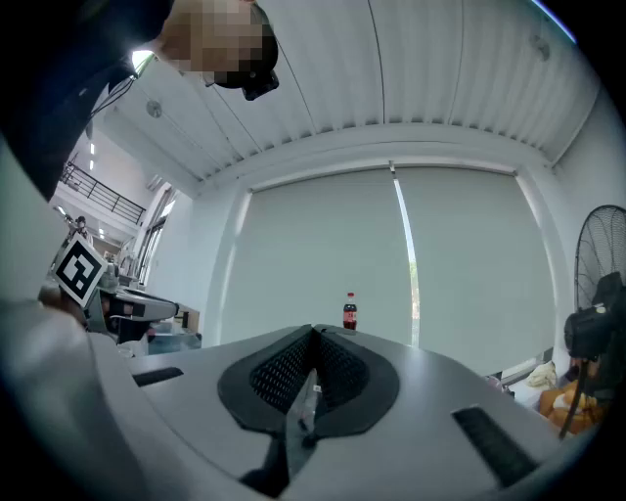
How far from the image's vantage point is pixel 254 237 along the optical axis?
149.2 centimetres

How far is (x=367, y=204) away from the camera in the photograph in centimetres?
122.1

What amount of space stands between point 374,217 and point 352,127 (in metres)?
1.01

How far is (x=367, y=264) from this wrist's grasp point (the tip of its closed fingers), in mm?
1034

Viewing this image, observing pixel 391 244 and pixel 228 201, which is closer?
pixel 391 244

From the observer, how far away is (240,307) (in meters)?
1.27

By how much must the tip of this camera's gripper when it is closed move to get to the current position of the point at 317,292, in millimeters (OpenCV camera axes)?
(33, 245, 998)

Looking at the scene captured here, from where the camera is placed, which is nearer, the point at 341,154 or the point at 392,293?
the point at 392,293

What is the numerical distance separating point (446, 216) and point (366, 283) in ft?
2.92

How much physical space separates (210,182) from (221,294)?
5.398 feet

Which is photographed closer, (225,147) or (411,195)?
(411,195)

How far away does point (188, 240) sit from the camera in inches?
63.86

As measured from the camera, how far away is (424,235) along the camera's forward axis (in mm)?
988

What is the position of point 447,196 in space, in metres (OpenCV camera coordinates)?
(1.196, -0.509, 1.008)

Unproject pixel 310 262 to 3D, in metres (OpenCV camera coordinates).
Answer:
(-0.028, 0.080, 1.201)

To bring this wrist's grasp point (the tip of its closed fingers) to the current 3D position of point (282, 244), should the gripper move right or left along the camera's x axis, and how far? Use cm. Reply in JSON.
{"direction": "left", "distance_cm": 28.7}

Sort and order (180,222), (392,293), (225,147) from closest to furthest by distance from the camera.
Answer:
(392,293), (225,147), (180,222)

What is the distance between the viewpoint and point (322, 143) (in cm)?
131.1

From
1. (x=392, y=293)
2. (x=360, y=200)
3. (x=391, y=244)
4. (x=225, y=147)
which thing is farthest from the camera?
(x=225, y=147)

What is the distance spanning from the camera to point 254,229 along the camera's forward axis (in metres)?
1.53

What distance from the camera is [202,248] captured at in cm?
144.7

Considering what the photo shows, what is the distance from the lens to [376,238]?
1102 millimetres

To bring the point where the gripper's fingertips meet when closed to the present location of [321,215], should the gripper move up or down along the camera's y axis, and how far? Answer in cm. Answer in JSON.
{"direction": "up", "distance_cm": 39.3}

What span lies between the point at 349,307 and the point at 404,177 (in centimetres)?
133.5

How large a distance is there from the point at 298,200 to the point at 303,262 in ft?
2.23

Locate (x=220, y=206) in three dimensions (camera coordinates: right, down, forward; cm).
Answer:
(-114.1, -56.4, 159.1)

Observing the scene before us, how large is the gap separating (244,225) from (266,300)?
3.040 feet
